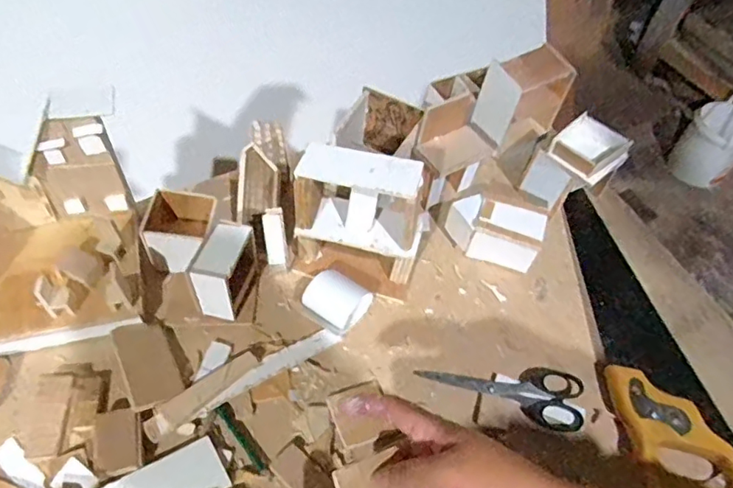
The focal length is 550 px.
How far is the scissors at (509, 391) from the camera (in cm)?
53.6
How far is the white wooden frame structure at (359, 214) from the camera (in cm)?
52.6
